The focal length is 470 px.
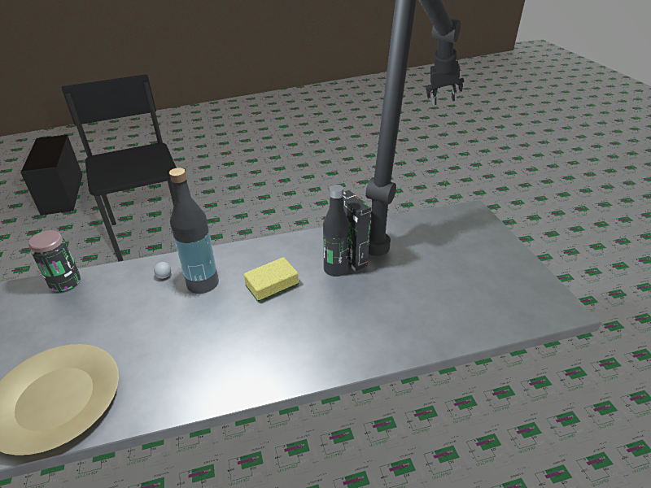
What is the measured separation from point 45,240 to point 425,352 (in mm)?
853

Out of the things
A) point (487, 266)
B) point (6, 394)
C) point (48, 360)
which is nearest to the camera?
point (6, 394)

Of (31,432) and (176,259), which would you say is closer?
(31,432)

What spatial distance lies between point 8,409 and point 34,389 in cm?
5.1

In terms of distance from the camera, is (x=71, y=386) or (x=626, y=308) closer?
(x=71, y=386)

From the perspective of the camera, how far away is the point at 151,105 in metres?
2.56

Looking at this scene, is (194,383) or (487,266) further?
(487,266)

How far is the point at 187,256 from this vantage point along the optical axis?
101.9cm

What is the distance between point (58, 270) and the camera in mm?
1055

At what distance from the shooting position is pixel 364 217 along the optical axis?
3.463 ft

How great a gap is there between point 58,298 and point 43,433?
1.184ft

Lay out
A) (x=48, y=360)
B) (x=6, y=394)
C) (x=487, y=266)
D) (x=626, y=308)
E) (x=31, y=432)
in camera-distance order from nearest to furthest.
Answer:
(x=31, y=432) < (x=6, y=394) < (x=48, y=360) < (x=487, y=266) < (x=626, y=308)

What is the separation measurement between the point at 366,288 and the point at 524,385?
48.39 inches

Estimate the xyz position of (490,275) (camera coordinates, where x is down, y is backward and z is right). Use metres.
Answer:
(0.076, -1.131, 0.398)

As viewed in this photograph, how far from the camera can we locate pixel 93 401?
0.86 m

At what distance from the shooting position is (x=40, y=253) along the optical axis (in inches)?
40.21

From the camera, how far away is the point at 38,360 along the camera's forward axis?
0.92 meters

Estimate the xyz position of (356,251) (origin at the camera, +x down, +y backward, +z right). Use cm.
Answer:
(1.8, -110.5, 7.2)

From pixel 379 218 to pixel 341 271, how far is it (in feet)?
0.52

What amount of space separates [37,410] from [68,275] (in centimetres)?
33.2

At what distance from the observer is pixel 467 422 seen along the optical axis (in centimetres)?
182.5

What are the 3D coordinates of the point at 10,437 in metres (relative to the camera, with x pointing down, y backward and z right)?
(0.332, -0.800, -0.538)

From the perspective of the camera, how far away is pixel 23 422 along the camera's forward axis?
830 mm
